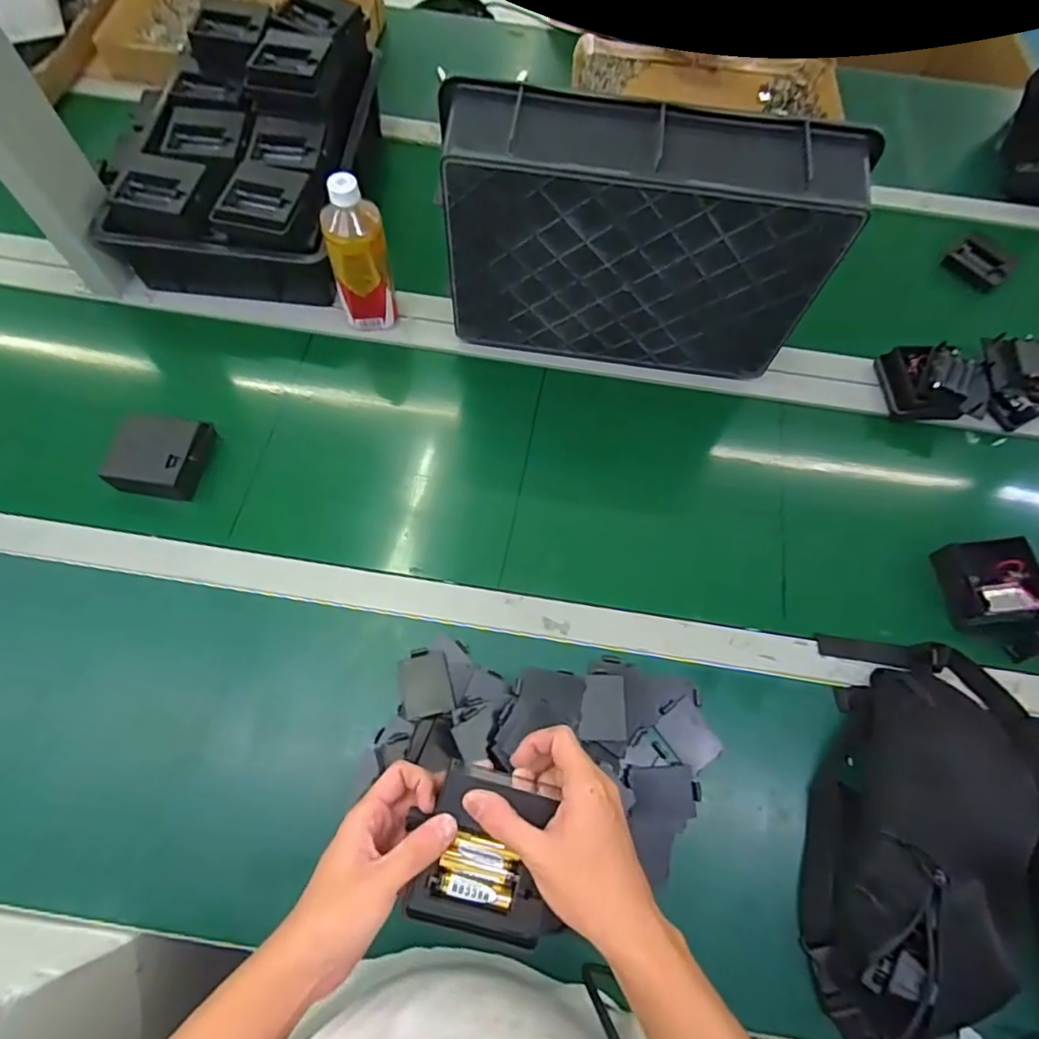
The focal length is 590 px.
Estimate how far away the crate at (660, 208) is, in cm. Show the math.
Edge pixels: (440, 164), (869, 217)
True size ≈ 47.2 cm
Size in the image = √((869 - 440)² + (217 - 164)²) = 432 px
Depth = focal length · true size / size in the image = 590 · 47.2 / 432 = 64.5 cm
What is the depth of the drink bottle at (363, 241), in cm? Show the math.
Edge pixels: (342, 171), (371, 330)
True size ≈ 18.7 cm
Size in the image = √((371 - 342)² + (330 - 171)²) = 162 px
Depth = focal length · true size / size in the image = 590 · 18.7 / 162 = 68.1 cm
